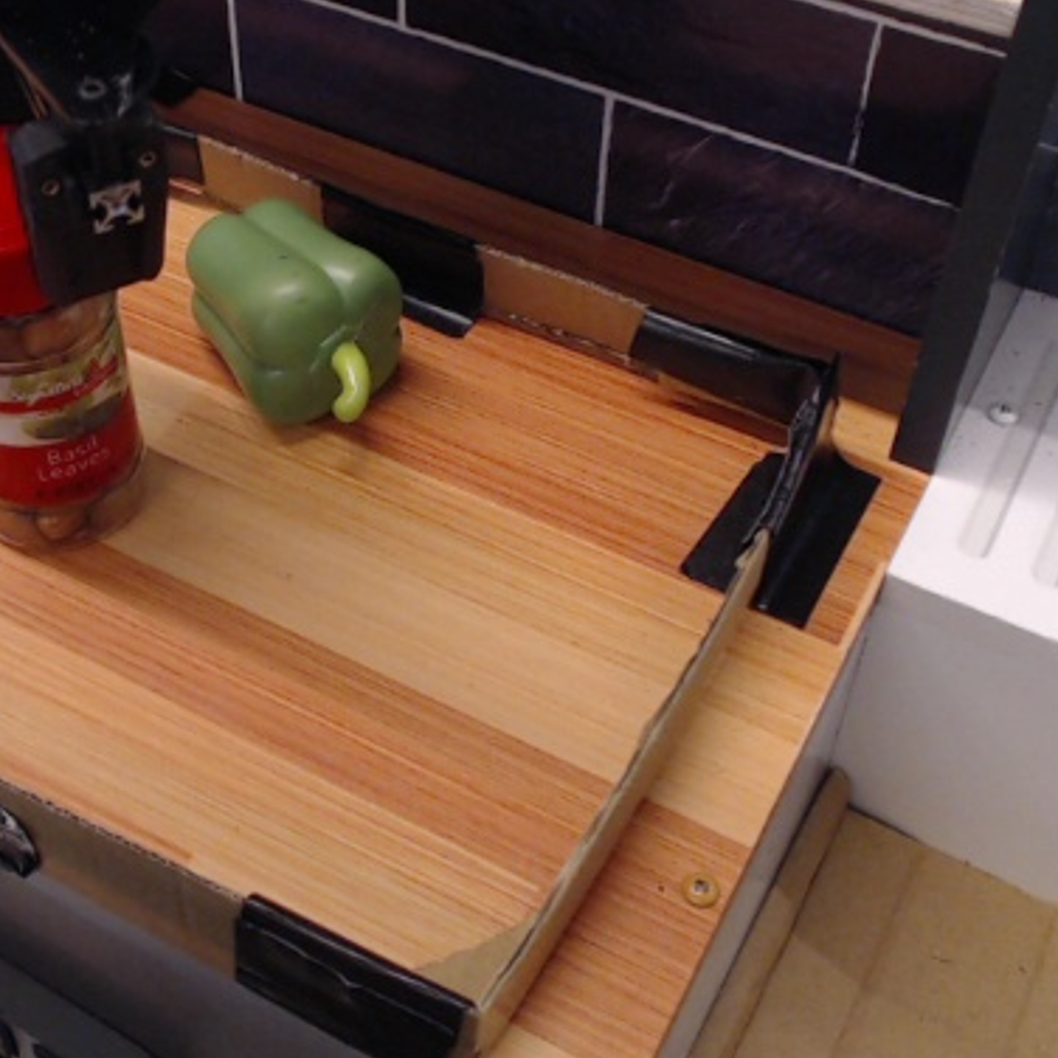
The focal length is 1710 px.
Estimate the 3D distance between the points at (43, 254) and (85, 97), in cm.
4.3
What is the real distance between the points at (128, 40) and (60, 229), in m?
0.04
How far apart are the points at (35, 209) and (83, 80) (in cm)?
3.0
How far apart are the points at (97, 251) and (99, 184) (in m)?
0.04
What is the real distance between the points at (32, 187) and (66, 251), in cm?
3.0
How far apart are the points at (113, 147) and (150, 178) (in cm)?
1.8
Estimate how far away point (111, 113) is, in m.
0.31
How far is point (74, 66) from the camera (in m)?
0.32
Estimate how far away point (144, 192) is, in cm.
34.3
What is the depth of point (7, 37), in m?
0.33
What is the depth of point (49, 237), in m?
0.34
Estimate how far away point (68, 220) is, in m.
0.34
